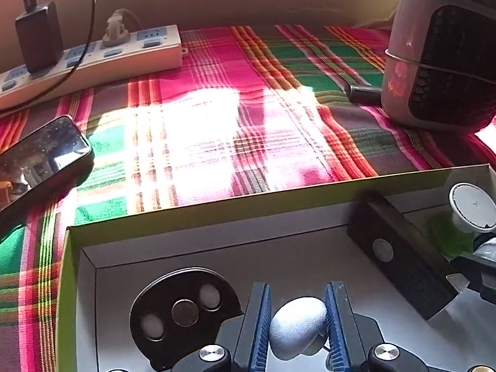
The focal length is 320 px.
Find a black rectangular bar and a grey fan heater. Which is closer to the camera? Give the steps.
Black rectangular bar: at (406, 262), depth ~ 14.1 cm
Grey fan heater: at (450, 58), depth ~ 19.7 cm
Depths: 14.1 < 19.7
Closer to the camera: black rectangular bar
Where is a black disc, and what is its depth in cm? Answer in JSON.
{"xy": [183, 314], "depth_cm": 11.3}
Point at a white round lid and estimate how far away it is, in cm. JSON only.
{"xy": [474, 206], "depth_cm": 15.6}
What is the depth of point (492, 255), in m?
0.14
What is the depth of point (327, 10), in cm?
44.1
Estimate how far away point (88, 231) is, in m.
0.12
